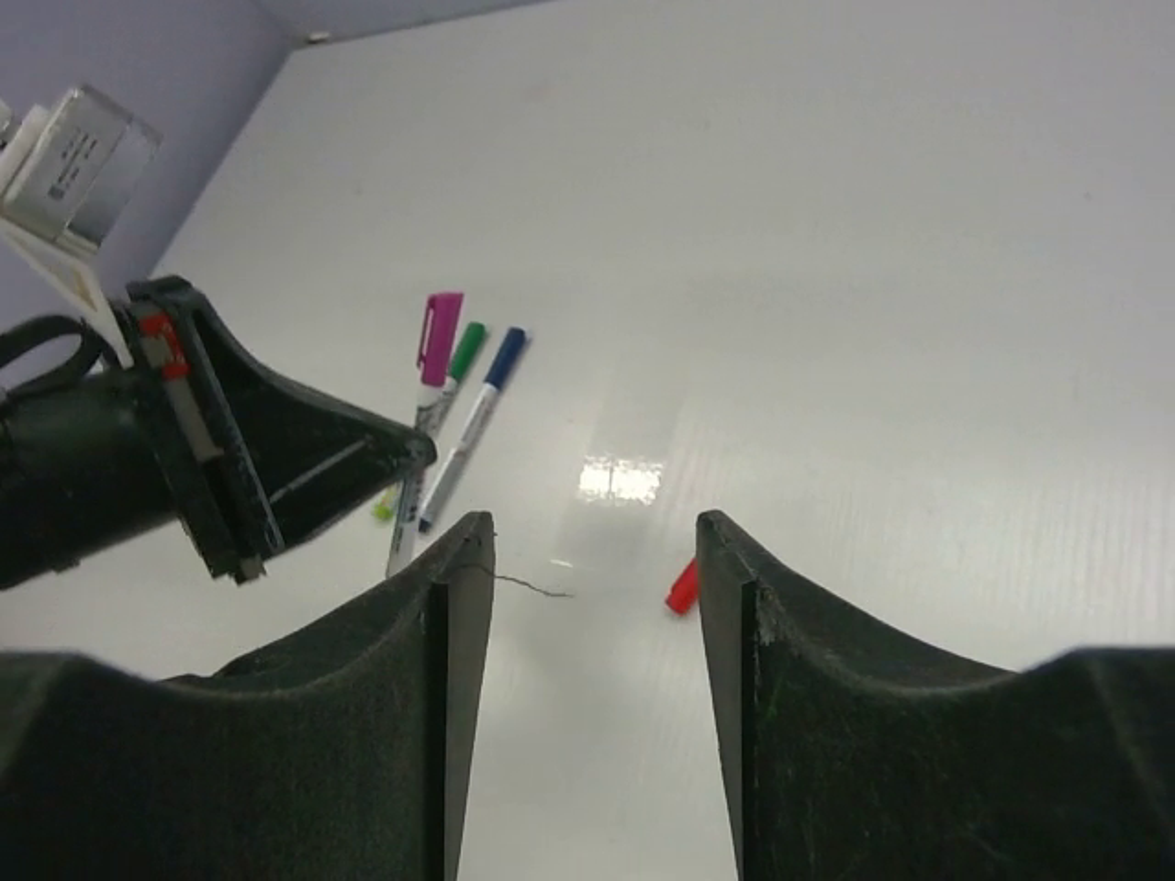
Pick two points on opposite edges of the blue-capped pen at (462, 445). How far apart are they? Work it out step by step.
Physical size ≈ 14.1 cm
Edges: (420, 532), (520, 329)
Size in pixels = √((520 - 420)² + (532 - 329)²) = 226 px
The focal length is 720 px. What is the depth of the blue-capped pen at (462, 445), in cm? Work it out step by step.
Depth = focal length · physical size / size in pixels = 720 · 14.1 / 226 = 44.9 cm
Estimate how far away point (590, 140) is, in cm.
53.3
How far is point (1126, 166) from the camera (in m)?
0.359
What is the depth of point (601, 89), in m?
0.556
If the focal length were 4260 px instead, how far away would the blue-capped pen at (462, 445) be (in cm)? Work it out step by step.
Depth = focal length · physical size / size in pixels = 4260 · 14.1 / 226 = 265.8 cm
